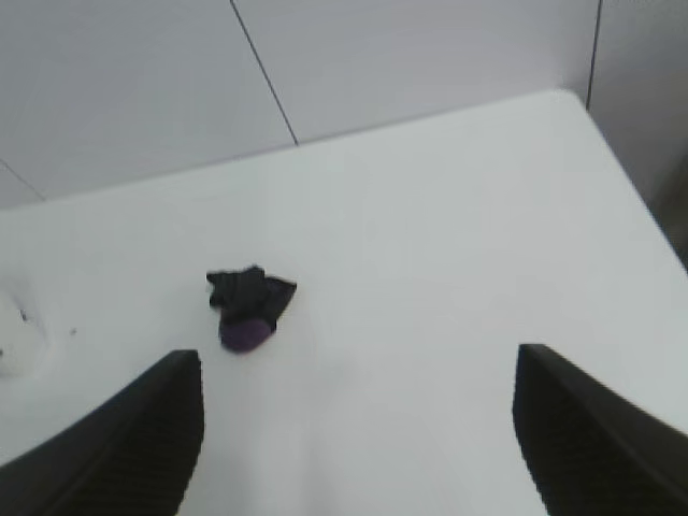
> Give the 3D distance separating pixel x=602, y=314 and pixel x=608, y=161. Answer in inches. Just the number.
7.1
> What is the true 3D distance from pixel x=53, y=137 to pixel x=281, y=327? Answer in inches. Just the number.
14.7
> How much distance separates the camera from pixel x=608, y=161? Answer in inches. Just the number.
21.7
> Compare the depth of pixel x=514, y=129 and pixel x=281, y=327; which is closer to the camera?
pixel x=281, y=327
> Depth reading at pixel x=53, y=240? Answer in inches. Just the number.
27.9
